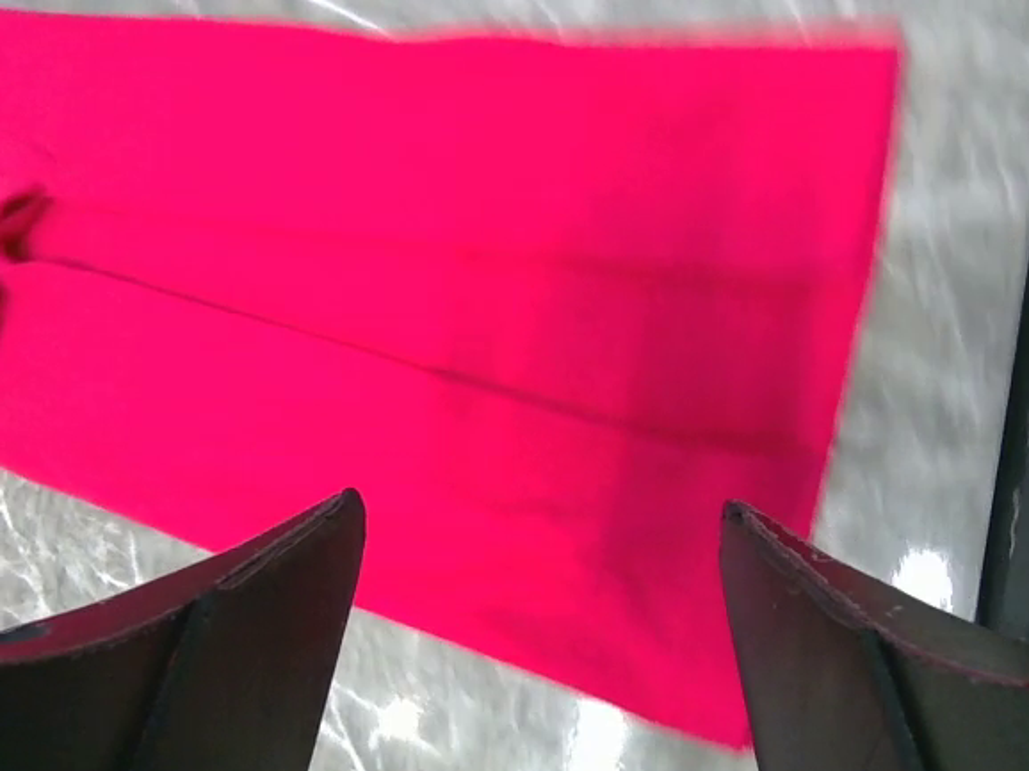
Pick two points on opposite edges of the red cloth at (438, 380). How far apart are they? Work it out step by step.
Physical span ≈ 25.4 cm
Edge pixels: (431, 630), (449, 39)
Apparent span = sqrt((449 - 431)^2 + (630 - 39)^2) = 591 px
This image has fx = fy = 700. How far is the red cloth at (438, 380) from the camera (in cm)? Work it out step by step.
Distance = focal length * physical span / apparent span = 700 * 25.4 / 591 = 30.1 cm
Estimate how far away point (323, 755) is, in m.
0.30
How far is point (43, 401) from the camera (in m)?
0.36
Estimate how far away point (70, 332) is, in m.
0.35
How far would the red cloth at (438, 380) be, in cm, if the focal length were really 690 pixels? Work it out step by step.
Distance = focal length * physical span / apparent span = 690 * 25.4 / 591 = 29.7 cm
